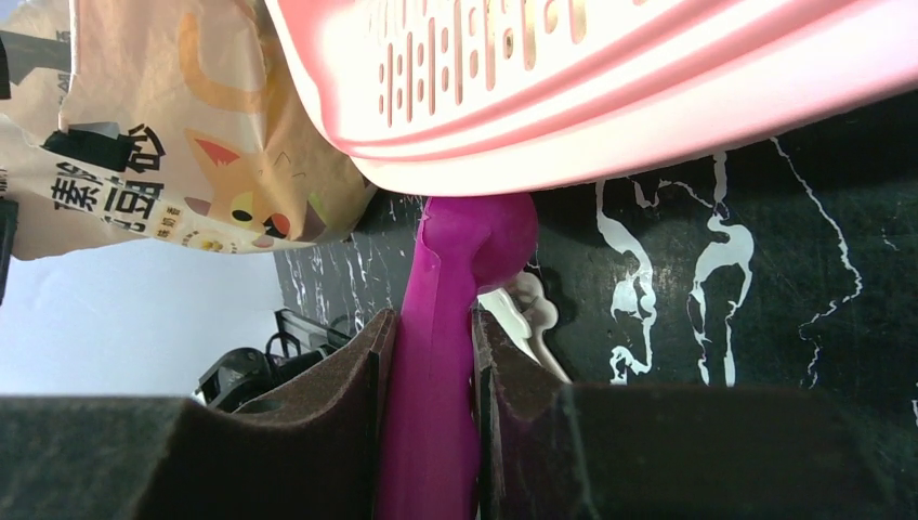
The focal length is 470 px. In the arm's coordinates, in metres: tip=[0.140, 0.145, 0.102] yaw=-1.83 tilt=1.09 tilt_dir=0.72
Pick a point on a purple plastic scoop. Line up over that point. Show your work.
Purple plastic scoop: pixel (480, 230)
Going straight down, the gripper lands at: (626, 264)
Error right in the picture ≈ -0.015 m
Error up in the picture ≈ 0.022 m
Picture right, in the arm's axes = (cos(yaw), sin(yaw)) = (cos(-1.83), sin(-1.83)) = (-0.256, -0.967)
Picture up, in the arm's axes = (-sin(yaw), cos(yaw)) = (0.967, -0.256)
Move = error right * picture right + error up * picture up = -0.015 * (-0.256, -0.967) + 0.022 * (0.967, -0.256) = (0.025, 0.009) m
New position = tip + move = (0.140, 0.145) + (0.025, 0.009) = (0.165, 0.154) m
Distance to move = sqrt(0.025^2 + 0.009^2) = 0.027 m
Lined up before the move (within 0.02 m)? 0.027 >= 0.02, so no
